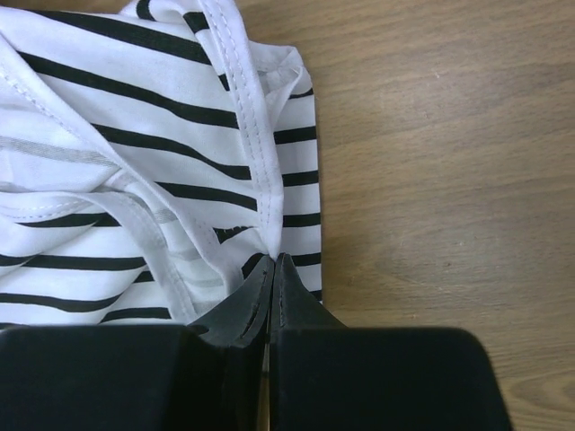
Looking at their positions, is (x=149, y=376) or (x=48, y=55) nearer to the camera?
(x=149, y=376)

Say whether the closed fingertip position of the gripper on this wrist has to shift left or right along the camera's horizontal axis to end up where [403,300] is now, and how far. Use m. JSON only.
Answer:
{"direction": "right", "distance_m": 0.057}

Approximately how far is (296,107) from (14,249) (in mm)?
127

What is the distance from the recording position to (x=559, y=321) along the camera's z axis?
0.15 m

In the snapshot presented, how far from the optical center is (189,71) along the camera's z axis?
0.443 ft

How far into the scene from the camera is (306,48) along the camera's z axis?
0.14 m

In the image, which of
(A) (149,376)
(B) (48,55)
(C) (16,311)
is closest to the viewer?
(A) (149,376)

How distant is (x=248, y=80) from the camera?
0.13m

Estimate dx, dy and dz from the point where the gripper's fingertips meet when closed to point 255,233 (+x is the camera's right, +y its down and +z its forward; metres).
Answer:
(-0.009, -0.012, 0.003)

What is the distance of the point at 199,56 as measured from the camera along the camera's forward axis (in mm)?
134

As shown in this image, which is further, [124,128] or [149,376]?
[124,128]

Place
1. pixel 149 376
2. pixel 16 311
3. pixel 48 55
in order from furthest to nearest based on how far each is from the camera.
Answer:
pixel 16 311 > pixel 48 55 > pixel 149 376

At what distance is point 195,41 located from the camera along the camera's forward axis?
0.13 metres

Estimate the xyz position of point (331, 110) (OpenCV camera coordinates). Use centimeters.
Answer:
(1.7, -4.5, 14.8)

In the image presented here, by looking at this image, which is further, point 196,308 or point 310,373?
point 196,308

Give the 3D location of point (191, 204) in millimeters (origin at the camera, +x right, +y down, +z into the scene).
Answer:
(-41, -6, 149)

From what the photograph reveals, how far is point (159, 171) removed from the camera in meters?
0.14

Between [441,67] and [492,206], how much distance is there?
0.06 metres

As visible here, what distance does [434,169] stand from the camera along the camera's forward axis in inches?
5.79

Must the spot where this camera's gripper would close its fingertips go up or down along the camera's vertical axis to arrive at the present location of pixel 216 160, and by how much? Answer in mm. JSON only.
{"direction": "up", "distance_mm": 43}

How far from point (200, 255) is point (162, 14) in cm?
9.3

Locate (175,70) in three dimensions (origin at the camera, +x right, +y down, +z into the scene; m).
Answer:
(-0.043, -0.056, 0.134)

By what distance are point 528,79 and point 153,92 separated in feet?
0.47

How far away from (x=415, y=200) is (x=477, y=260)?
38 millimetres

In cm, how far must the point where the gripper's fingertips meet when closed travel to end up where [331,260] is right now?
2.7

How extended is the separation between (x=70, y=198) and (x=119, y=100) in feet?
0.14

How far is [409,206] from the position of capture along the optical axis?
0.498ft
